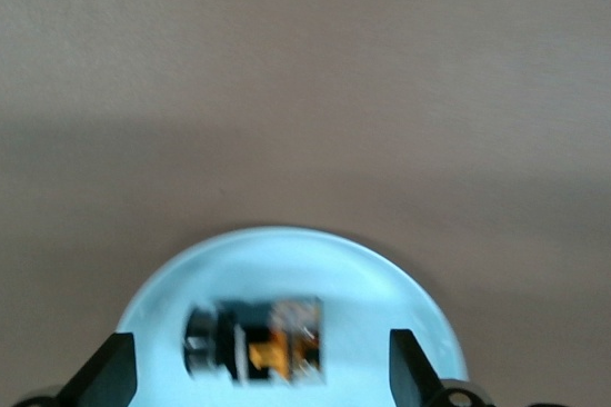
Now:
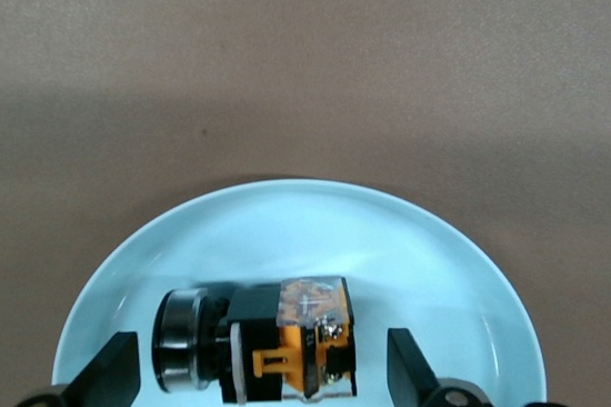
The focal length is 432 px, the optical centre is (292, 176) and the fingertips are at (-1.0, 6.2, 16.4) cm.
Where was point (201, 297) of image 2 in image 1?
[216, 310]
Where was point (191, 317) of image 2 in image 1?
[209, 324]
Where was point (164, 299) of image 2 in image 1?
[190, 311]
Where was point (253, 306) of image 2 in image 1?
[254, 318]
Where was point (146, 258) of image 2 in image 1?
[176, 282]
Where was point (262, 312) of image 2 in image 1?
[260, 322]
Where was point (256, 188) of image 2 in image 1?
[255, 234]
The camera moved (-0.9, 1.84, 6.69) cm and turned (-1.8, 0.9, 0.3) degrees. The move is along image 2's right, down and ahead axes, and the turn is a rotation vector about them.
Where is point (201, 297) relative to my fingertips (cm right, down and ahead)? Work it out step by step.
Match in image 1: (216, 310)
Lens distortion: small
With the camera's turn undone = (216, 310) rotated by (1.8, -0.9, -0.3) degrees = (210, 296)
Shift in x = 210 - 201 = 9 px, too small to triangulate
Depth: about 15.3 cm
Right of the camera = (x - centre x) * depth / focal length = (201 - 292) * 15.3 / 432 = -3.2 cm
Down from the camera = (y - centre y) * depth / focal length = (297 - 176) * 15.3 / 432 = 4.3 cm
Offset = (right, down, depth) - fingertips = (-3.2, 4.3, 15.3) - (-1.0, 6.2, 16.4) = (-2.2, -1.9, -1.1) cm
Between the fingers? no
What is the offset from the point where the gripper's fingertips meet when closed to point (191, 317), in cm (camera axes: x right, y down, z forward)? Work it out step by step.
Match in image 1: (209, 324)
Lens distortion: small
With the camera's turn undone = (209, 324) rotated by (1.8, -0.9, -0.3) degrees = (204, 310)
Shift in x = 204 - 191 = 13 px
Pixels from centre = 204 - 292 = -88 px
Depth = (focal length * move right - pixels from centre * move ahead) / shift = (432 * (-0.9) - (-88) * 6.69) / 13 = (-388.8 - (-588.72)) / 13 = 199.92 / 13 = 15.4 cm
Right of the camera = (x - centre x) * depth / focal length = (191 - 292) * 15.4 / 432 = -3.6 cm
Down from the camera = (y - centre y) * depth / focal length = (317 - 176) * 15.4 / 432 = 5.0 cm
Offset = (right, down, depth) - fingertips = (-3.6, 5.0, 15.4) - (-1.0, 6.2, 16.4) = (-2.6, -1.2, -1.0) cm
Between the fingers? maybe
